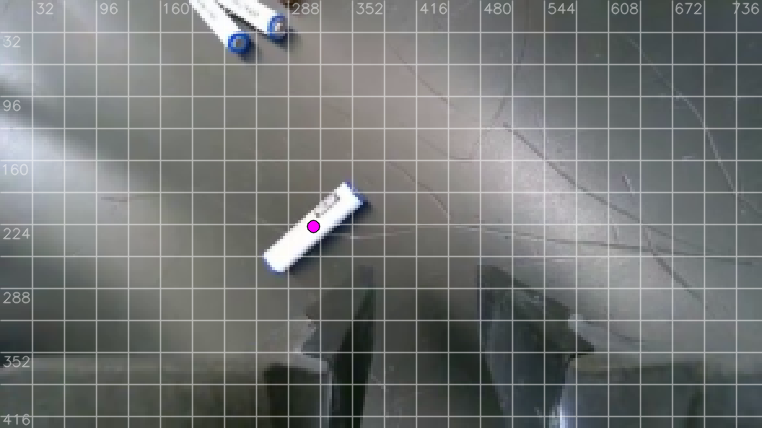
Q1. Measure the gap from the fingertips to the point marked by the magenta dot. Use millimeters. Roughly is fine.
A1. 50 mm

